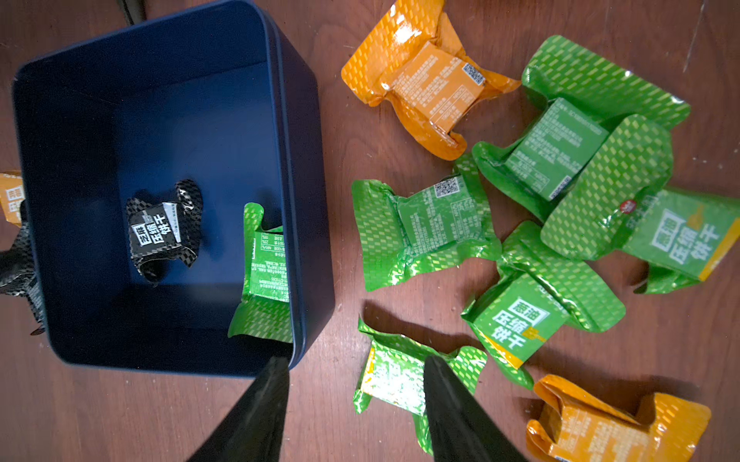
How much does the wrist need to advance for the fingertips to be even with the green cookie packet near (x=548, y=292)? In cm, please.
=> About 5.2 cm, forward only.
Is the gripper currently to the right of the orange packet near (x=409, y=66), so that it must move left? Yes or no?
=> No.
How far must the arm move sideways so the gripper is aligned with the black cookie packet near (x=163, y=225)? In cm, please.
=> About 14.7 cm to the left.
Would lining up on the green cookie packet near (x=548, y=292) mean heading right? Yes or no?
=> Yes.
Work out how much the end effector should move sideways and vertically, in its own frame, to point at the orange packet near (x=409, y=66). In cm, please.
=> You'd move 2.6 cm to the right and 9.9 cm up.
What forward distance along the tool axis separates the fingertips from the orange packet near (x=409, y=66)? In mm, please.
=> About 109 mm.
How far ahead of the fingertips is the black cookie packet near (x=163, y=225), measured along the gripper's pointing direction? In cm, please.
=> 10.8 cm from the fingertips.
